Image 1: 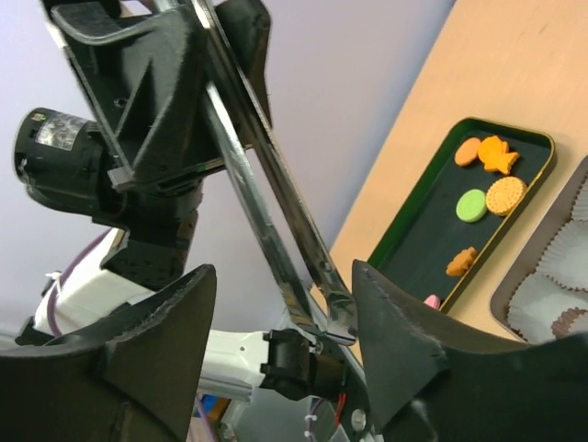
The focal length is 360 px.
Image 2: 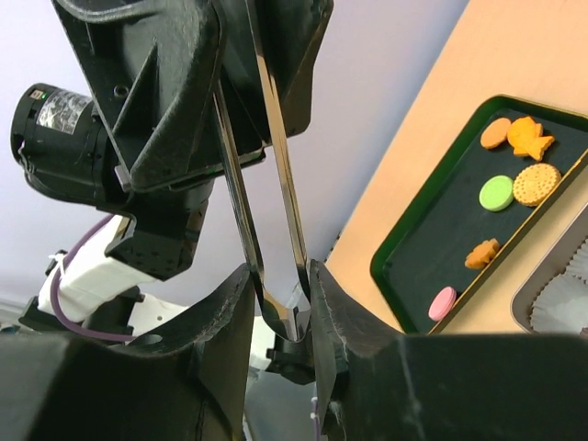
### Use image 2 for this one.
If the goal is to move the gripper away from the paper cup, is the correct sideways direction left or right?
left

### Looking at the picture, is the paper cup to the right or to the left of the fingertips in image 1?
right

